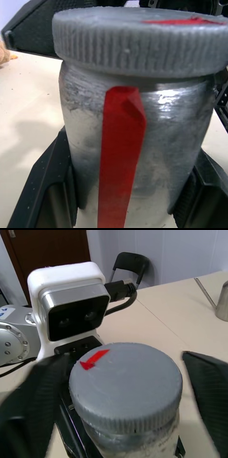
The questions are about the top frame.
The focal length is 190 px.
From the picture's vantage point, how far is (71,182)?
0.06m

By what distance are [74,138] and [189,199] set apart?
1.69 inches

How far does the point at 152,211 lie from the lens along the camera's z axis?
0.06 m

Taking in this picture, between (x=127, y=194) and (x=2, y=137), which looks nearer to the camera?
(x=127, y=194)

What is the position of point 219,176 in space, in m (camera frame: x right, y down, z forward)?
(0.034, 0.020, 0.062)

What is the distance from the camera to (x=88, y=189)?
6.2cm

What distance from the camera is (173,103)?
0.06 metres

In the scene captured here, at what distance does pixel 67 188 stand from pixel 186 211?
4.1 cm

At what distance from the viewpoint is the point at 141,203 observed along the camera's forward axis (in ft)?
0.20

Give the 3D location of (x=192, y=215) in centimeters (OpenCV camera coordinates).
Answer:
(2.7, 3.5, 6.4)

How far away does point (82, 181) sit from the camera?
62 millimetres

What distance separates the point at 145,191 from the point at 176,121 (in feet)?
0.08

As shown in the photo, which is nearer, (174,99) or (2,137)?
(174,99)

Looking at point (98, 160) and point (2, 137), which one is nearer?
point (98, 160)

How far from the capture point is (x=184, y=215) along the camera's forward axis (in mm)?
66

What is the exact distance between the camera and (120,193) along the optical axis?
0.06 meters

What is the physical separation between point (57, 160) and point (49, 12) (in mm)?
50

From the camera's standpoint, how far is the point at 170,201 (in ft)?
0.21

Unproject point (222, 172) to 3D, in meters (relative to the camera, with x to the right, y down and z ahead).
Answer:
(0.036, 0.020, 0.064)

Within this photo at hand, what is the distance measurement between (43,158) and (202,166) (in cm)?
5.5
